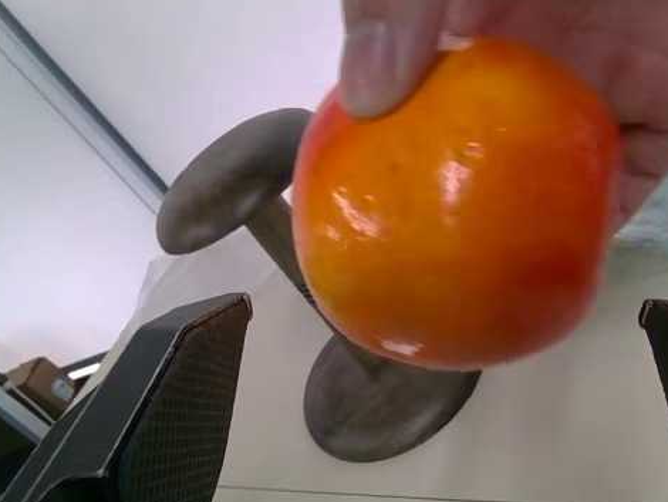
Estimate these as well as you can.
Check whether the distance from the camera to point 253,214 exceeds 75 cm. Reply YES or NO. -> NO
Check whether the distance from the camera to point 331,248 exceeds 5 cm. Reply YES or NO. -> YES
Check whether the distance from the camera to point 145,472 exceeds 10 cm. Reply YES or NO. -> NO
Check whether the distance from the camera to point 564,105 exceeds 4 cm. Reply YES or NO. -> YES
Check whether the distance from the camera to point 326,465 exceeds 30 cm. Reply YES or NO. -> YES
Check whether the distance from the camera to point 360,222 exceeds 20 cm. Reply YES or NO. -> NO
